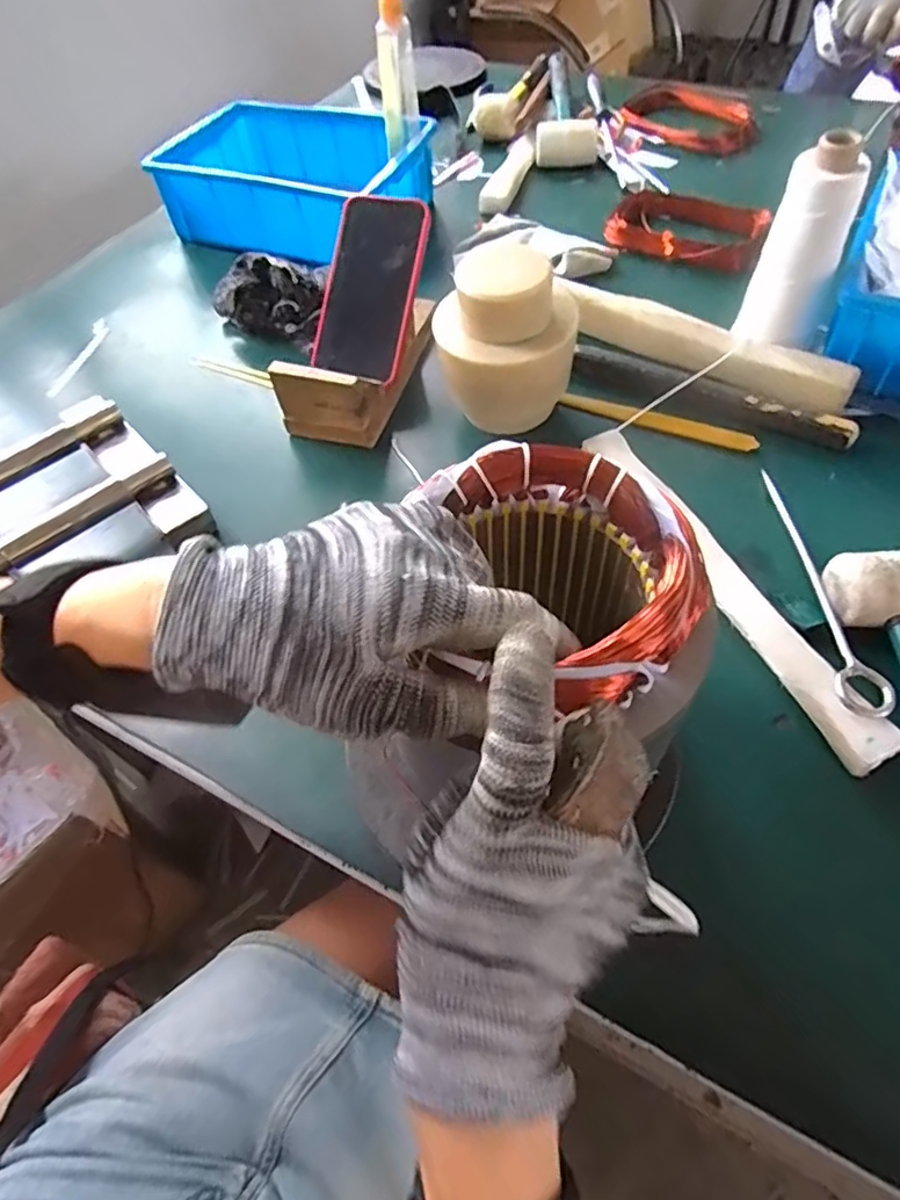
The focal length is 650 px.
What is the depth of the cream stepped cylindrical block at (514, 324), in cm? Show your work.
Edge pixels: (504, 236), (504, 436)
Real size ≈ 15.8 cm
Size in pixels = 436 - 236 = 200 px
Distance = focal length × real size / size in pixels = 650 × 15.8 / 200 = 51.4 cm
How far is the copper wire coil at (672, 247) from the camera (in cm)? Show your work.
Edge pixels: (606, 217), (763, 243)
Real size ≈ 17.4 cm
Size in pixels = √((763 - 606)² + (243 - 217)²) = 159 px
Distance = focal length × real size / size in pixels = 650 × 17.4 / 159 = 71.1 cm
